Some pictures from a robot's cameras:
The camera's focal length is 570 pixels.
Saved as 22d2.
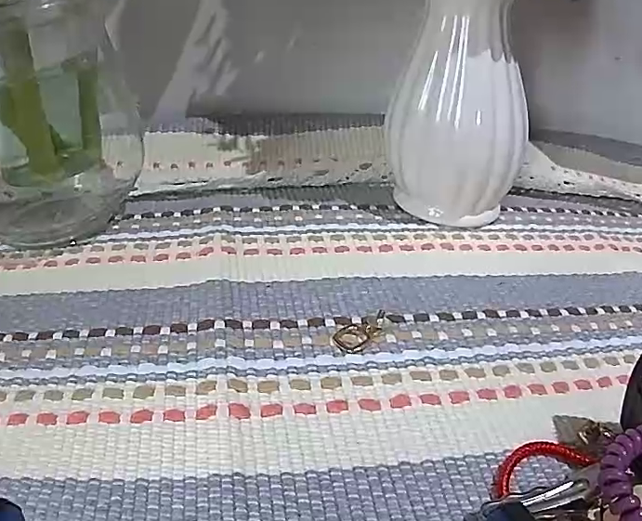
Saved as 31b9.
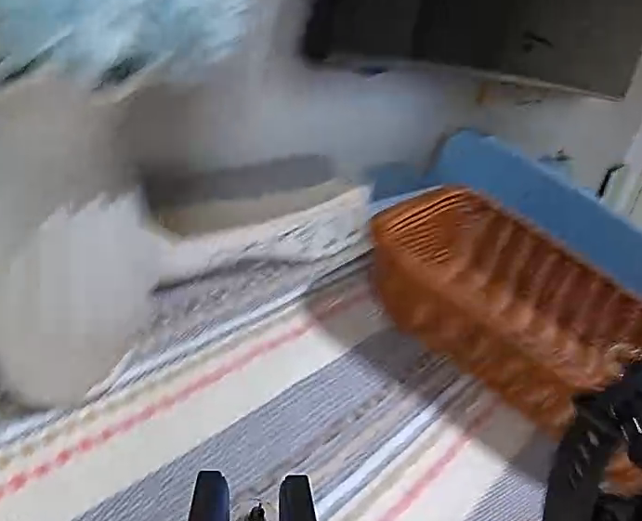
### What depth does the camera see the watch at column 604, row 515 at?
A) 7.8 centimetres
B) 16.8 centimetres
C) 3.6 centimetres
B)

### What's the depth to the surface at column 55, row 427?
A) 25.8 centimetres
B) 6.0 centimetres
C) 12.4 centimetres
A)

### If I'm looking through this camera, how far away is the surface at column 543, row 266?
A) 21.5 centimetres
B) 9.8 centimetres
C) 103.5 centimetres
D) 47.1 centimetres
D)

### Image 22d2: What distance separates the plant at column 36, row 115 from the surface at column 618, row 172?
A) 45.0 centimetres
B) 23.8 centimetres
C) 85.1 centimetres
A)

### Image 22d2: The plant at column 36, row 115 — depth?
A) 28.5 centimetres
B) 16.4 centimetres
A)

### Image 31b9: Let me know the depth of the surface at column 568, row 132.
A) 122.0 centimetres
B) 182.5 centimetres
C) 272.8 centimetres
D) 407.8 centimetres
A)

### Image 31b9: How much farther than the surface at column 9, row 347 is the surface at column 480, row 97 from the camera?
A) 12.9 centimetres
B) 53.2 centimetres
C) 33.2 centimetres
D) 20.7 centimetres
B)

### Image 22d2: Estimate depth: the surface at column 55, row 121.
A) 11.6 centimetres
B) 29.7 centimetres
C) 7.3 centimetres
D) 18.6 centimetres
B)

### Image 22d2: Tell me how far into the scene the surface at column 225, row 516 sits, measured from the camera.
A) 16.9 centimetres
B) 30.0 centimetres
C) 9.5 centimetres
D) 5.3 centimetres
A)

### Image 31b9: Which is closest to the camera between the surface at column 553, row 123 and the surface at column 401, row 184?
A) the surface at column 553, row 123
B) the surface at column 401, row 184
B)

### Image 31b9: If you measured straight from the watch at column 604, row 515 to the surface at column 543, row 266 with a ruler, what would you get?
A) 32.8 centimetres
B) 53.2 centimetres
A)

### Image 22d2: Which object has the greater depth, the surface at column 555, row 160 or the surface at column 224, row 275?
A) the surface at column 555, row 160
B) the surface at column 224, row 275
A)

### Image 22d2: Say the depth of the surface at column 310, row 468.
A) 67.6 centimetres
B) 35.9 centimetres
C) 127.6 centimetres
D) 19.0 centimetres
D)

